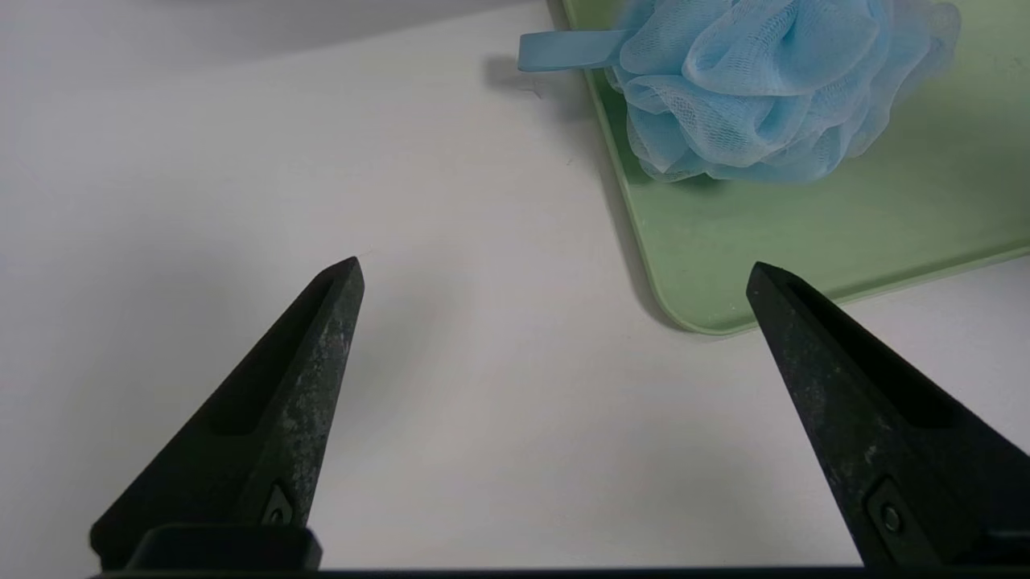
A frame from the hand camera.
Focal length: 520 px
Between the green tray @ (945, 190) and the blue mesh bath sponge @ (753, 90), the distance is 186 millimetres.
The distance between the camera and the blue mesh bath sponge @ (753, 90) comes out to 210 millimetres.
